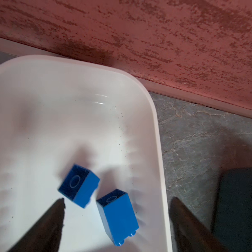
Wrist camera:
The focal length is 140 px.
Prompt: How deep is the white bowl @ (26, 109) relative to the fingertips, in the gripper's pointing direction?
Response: Approximately 9.8 cm

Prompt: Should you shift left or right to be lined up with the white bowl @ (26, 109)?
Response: Left

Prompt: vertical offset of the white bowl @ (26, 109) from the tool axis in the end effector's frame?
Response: 2.8 cm up

